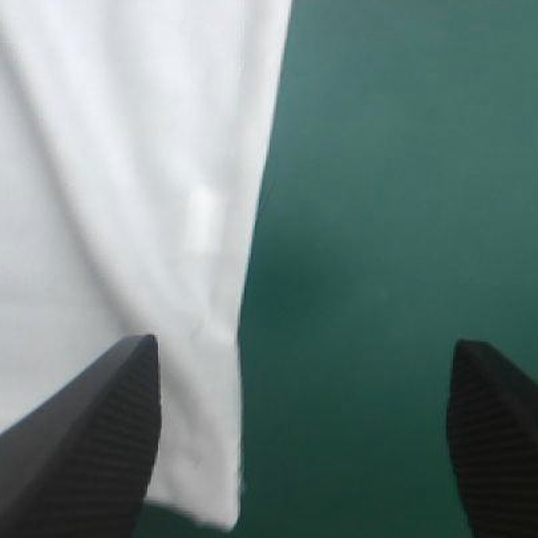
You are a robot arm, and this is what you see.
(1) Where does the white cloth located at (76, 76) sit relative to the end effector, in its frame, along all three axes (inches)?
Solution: 2.9 inches left / 1.5 inches up / 4.3 inches forward.
